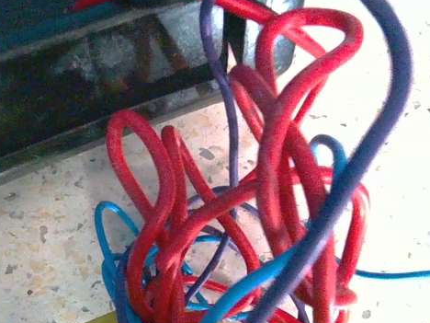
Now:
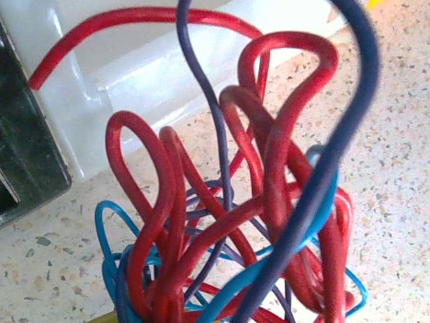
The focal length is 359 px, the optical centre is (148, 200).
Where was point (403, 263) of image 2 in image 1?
out of view
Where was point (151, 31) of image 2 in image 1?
out of view
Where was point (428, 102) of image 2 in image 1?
out of view
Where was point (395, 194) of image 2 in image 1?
out of view
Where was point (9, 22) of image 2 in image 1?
out of view
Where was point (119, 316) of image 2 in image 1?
on the gripper
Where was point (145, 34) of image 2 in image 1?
out of view
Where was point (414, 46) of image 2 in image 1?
out of view
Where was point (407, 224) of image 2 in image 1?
out of view
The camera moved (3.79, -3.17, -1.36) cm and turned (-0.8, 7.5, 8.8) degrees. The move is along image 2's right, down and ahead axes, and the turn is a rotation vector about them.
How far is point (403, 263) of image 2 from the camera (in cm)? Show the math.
Same point in image 1: out of view, so can't triangulate
Depth by eye ≈ 16.5 cm
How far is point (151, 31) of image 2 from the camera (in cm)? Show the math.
Same point in image 1: out of view, so can't triangulate
Depth by eye ≈ 13.8 cm
